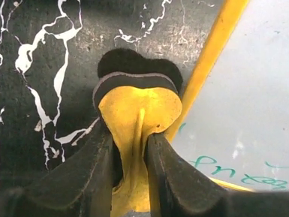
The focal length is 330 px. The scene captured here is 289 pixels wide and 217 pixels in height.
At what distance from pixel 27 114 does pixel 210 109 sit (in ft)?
0.44

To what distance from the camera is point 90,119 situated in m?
0.24

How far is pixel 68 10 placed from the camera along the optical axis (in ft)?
0.75

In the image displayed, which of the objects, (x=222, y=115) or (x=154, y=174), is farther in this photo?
(x=222, y=115)

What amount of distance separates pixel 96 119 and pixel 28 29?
0.264 feet

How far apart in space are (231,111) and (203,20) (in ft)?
0.37

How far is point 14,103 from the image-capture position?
0.743ft

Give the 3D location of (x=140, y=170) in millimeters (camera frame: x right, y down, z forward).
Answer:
(-2, 26, 137)

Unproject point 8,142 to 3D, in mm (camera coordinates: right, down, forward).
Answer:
(-96, 24, 228)

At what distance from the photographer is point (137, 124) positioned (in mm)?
127

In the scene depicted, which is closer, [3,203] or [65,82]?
[3,203]

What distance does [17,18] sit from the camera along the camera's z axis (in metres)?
0.22

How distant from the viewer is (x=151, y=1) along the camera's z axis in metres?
0.24

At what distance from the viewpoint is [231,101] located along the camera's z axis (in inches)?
6.00

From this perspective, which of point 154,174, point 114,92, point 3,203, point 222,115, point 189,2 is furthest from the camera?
point 189,2

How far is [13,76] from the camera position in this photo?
22.5cm

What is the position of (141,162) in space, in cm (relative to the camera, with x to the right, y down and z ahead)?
(-0.1, 2.2, 13.5)

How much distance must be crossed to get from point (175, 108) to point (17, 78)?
14.3cm

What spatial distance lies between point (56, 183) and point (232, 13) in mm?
72

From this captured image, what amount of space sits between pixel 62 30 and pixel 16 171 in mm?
106

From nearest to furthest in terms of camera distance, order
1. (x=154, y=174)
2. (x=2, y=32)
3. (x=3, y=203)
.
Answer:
(x=3, y=203) < (x=154, y=174) < (x=2, y=32)

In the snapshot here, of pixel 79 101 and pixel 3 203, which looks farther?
pixel 79 101

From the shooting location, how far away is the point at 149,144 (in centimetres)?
11.9
